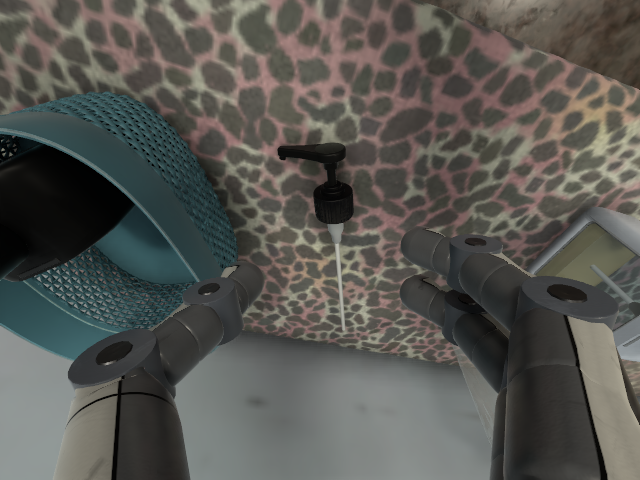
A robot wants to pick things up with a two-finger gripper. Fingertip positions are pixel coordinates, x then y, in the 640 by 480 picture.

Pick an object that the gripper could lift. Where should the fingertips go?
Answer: [[307, 129], [313, 166]]

